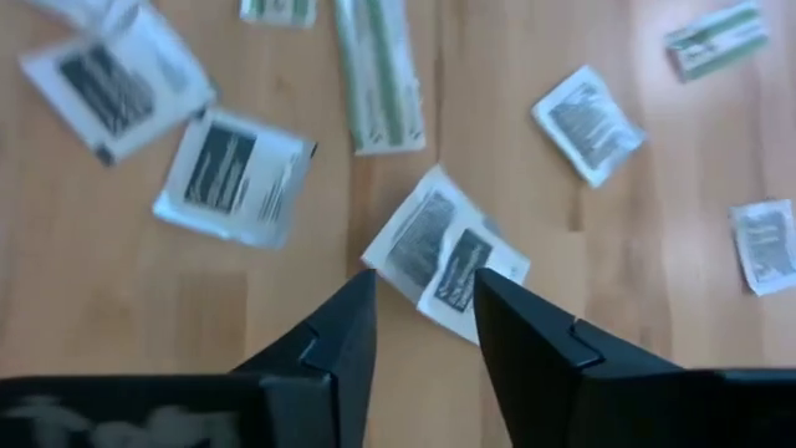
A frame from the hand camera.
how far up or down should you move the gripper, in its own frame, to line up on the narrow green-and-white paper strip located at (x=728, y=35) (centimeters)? 7.7 centimeters up
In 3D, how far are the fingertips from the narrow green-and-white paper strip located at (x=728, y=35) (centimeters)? ~30.0 centimeters
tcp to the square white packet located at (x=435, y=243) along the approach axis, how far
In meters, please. ~0.087 meters
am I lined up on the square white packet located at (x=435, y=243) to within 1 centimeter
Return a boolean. false
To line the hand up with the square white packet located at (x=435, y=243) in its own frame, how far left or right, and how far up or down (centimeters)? 0.9 centimeters right, 2.5 centimeters down
